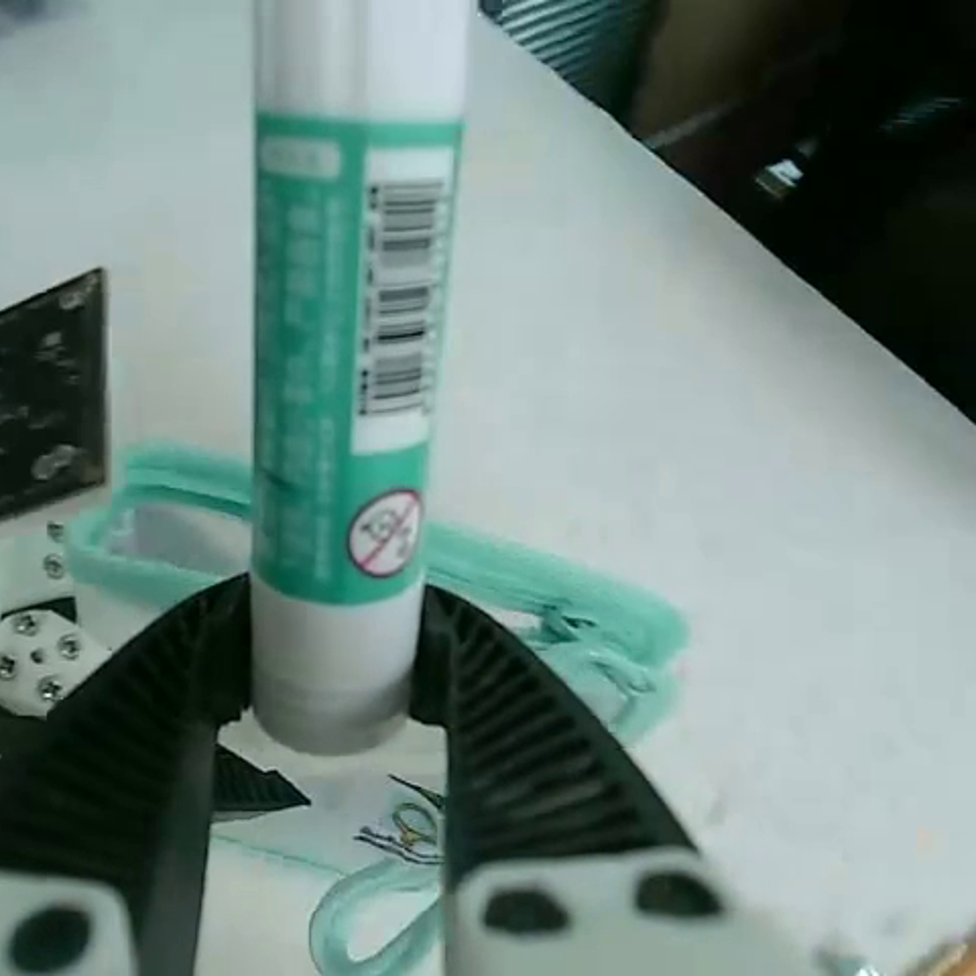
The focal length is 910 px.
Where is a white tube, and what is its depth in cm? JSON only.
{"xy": [360, 76], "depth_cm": 8.7}
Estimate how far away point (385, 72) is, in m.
0.09
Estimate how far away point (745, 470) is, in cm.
46.1
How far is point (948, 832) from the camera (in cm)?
38.5
